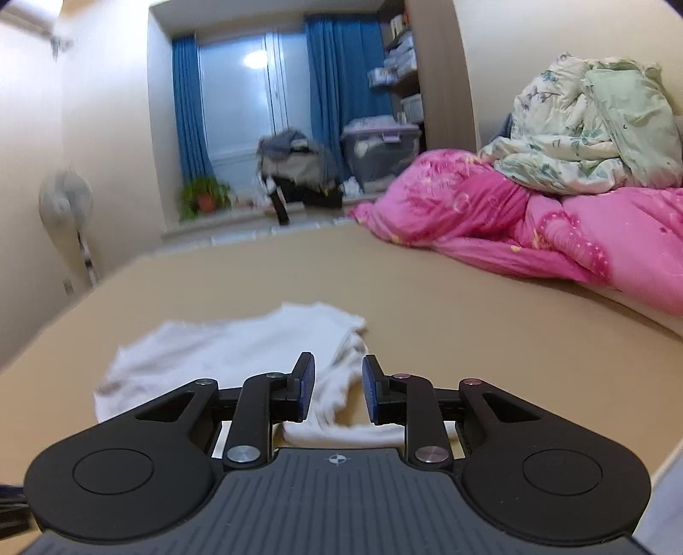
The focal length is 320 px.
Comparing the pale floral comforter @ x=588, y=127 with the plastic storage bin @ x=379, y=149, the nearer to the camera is the pale floral comforter.
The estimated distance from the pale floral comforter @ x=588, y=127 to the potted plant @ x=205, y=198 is 92 in.
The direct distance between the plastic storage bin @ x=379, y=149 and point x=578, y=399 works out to 78 in.
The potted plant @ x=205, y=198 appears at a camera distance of 86 in.
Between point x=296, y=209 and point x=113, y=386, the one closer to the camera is point x=113, y=386.
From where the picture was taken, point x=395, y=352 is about 20 in away.
